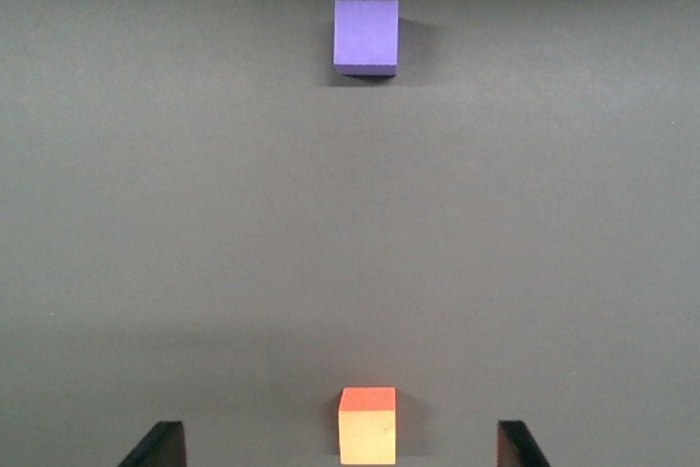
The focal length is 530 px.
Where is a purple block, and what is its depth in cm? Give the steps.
Pixel: (367, 24)
Endpoints: (334, 37), (397, 37)
Apparent size = 397 − 334 = 63 px
Actual size ≈ 6.2 cm
Depth = focal length × actual size / apparent size = 530 × 6.2 / 63 = 52.2 cm
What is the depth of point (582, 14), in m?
0.552
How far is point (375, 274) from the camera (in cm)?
60.6
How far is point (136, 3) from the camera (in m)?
0.571
